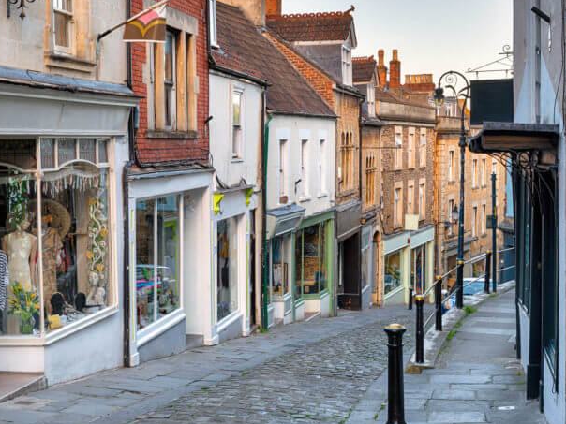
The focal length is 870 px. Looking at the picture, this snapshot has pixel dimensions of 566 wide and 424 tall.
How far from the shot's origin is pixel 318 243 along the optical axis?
26.5 m

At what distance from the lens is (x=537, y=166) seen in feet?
31.0

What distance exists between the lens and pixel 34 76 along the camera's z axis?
989 centimetres

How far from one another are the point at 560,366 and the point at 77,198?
256 inches

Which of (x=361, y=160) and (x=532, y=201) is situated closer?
(x=532, y=201)

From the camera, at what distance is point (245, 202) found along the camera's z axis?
19.1 meters

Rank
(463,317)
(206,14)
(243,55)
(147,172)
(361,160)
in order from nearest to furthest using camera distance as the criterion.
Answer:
(147,172)
(206,14)
(463,317)
(243,55)
(361,160)

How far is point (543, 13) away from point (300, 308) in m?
16.0

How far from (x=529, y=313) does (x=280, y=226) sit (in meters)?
11.2

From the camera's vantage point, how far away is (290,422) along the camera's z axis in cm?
925

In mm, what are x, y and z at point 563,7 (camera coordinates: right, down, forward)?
(2563, -1874, 8118)

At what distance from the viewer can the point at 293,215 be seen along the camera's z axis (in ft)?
74.2

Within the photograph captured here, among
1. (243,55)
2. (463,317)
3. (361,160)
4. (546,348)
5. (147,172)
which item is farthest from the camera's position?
(361,160)

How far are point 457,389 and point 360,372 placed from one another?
7.03ft

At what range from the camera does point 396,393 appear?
8737mm

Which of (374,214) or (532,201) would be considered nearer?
(532,201)

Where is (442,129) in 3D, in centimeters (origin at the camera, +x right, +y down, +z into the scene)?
(778, -404, 4300)

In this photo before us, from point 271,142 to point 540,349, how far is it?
12.5 metres

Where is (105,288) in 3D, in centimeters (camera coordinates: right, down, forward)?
(-255, 110, 1230)

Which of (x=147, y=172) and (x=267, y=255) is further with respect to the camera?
(x=267, y=255)

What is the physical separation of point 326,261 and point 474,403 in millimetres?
16845

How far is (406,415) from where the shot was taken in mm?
9887

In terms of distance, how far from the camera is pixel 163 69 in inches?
561
